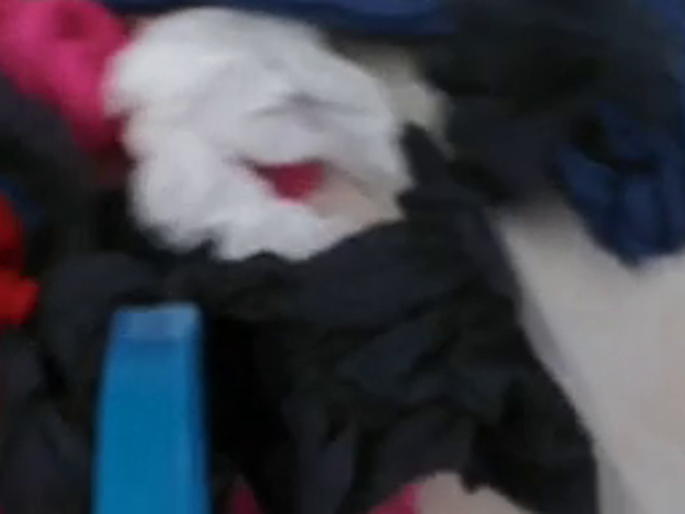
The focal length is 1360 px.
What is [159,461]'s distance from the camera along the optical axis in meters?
0.11

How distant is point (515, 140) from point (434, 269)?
0.04 m

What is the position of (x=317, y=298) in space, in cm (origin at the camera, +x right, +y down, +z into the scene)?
(-0.3, 0.5, 16.8)

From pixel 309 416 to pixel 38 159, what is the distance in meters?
0.05

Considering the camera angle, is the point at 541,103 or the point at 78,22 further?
the point at 541,103

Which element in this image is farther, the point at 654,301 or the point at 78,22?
the point at 654,301

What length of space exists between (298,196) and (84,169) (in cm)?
3.9

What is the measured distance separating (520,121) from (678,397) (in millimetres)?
52

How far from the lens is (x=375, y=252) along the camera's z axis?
0.572 ft

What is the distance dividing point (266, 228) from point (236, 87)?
0.02 meters

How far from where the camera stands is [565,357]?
218mm

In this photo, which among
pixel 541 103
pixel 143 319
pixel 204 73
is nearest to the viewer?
pixel 143 319

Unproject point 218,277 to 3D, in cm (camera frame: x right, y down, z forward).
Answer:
(-1.5, 0.2, 16.8)

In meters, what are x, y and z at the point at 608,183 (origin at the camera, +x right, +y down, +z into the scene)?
(0.042, -0.012, 0.217)

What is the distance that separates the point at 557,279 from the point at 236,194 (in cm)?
6.4

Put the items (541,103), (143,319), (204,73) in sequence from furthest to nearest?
(541,103), (204,73), (143,319)

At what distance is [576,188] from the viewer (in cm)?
21.7

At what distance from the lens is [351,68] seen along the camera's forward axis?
20.6 centimetres

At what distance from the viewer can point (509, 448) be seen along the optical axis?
6.73 inches

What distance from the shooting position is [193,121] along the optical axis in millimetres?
185

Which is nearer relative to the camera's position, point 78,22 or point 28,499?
point 28,499

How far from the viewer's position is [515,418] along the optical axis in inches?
6.66

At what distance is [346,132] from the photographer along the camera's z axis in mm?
203
